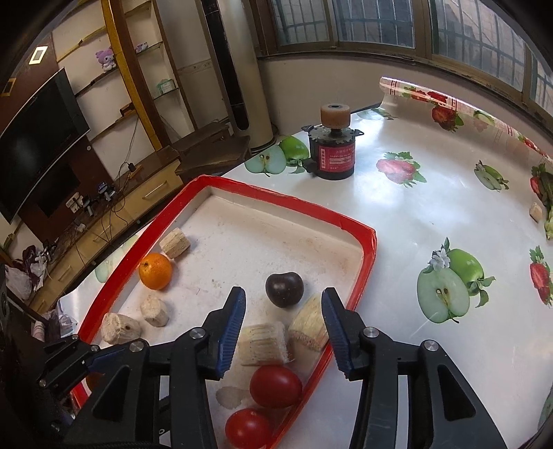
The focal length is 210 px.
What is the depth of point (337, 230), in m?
0.18
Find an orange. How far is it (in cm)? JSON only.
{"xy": [155, 271], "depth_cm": 16.7}
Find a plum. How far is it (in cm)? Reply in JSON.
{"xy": [283, 289], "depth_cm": 14.9}
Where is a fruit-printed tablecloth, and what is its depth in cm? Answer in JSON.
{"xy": [442, 193], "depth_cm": 21.3}
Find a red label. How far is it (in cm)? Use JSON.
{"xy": [332, 152], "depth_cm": 22.5}
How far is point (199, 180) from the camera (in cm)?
23.0
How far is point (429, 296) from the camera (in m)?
0.14
